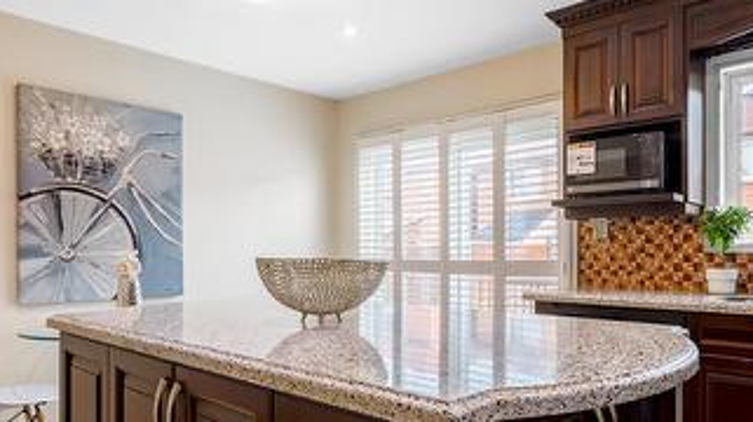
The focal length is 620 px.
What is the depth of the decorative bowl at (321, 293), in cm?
161.7
